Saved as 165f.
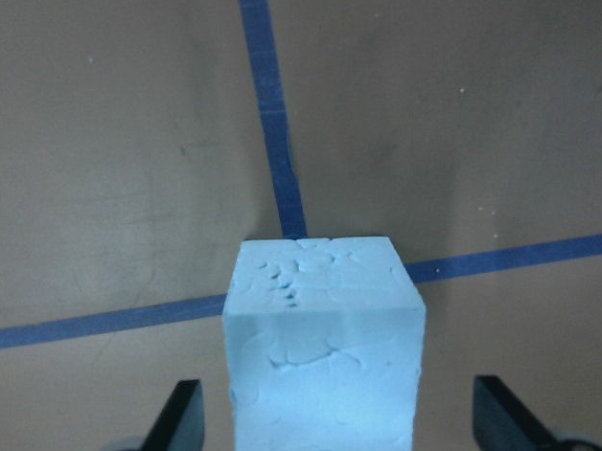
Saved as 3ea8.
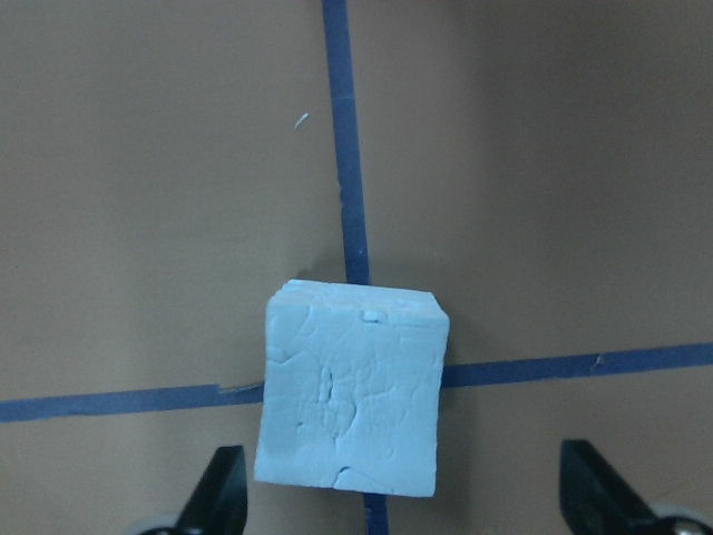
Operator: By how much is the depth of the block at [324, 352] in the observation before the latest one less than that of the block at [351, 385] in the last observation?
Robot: 20 mm
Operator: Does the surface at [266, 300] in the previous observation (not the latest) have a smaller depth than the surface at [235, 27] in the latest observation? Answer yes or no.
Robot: Yes
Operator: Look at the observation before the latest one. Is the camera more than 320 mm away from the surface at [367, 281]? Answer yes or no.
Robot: No
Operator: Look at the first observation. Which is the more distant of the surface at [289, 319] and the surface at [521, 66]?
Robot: The surface at [521, 66]
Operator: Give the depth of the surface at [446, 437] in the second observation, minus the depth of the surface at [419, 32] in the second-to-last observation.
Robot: 37 mm
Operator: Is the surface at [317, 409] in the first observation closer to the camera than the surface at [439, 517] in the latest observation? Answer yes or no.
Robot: Yes
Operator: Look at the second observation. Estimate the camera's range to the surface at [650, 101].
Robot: 184 mm
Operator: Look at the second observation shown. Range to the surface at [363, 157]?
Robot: 186 mm
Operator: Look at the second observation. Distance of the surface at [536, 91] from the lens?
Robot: 183 mm
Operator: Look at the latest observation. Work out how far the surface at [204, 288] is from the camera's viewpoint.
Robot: 192 mm
